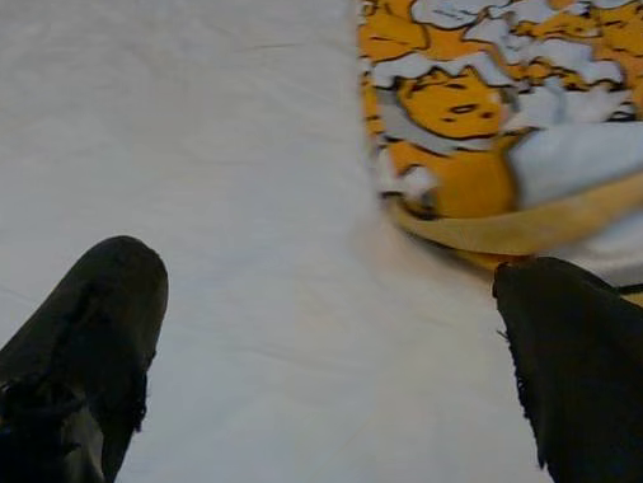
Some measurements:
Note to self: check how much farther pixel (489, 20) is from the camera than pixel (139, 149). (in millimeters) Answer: 198 mm.
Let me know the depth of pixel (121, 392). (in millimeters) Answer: 76 mm.
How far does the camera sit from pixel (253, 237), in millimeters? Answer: 381 mm.
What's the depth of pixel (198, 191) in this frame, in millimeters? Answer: 424 mm.
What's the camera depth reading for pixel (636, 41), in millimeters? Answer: 628 mm.
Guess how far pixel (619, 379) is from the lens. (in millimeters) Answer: 71 mm.
